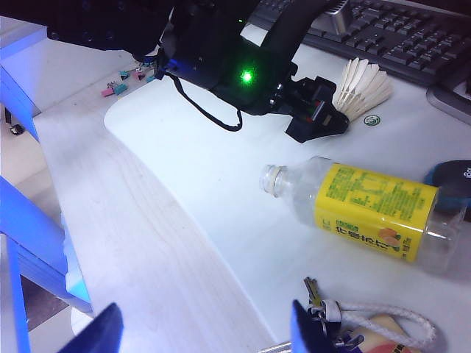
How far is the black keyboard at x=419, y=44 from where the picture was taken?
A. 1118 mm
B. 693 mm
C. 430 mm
C
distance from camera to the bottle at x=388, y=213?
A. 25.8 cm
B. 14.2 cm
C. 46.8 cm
A
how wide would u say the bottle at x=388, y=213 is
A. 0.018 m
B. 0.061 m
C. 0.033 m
B
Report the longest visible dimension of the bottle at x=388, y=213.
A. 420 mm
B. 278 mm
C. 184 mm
C
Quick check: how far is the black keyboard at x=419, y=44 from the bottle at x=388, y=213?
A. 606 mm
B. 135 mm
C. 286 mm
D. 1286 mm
C
